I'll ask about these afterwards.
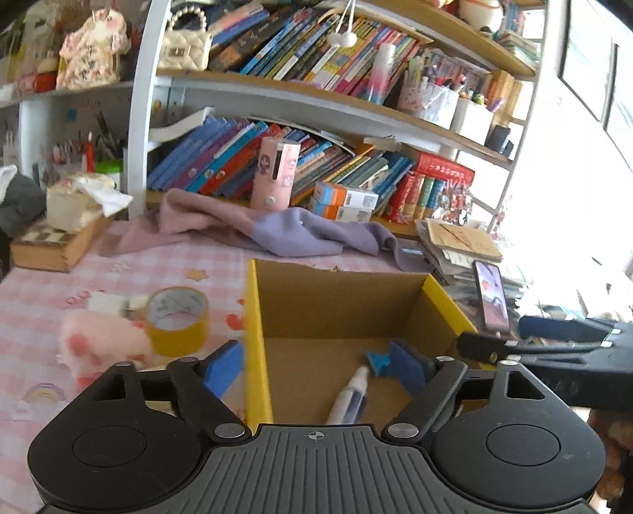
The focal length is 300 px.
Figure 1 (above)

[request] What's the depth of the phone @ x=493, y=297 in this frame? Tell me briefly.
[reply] Maybe 52.3 cm.
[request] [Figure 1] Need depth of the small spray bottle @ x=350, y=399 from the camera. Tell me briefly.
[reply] That's 28.5 cm.
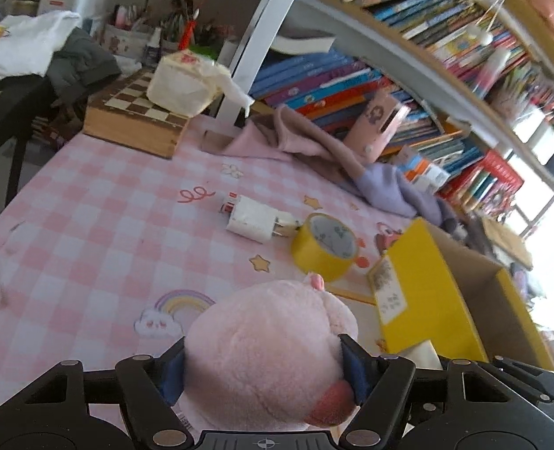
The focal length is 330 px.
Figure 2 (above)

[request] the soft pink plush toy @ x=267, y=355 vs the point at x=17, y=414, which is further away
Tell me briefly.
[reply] The soft pink plush toy @ x=267, y=355 is further away.
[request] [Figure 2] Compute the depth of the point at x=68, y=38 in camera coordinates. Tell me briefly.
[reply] That's 42.8 cm.
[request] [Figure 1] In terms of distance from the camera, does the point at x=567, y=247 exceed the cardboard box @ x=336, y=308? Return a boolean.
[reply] true
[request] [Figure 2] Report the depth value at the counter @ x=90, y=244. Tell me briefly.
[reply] It's about 28.4 cm away.
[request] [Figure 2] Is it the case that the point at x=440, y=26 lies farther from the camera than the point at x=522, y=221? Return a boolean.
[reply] false
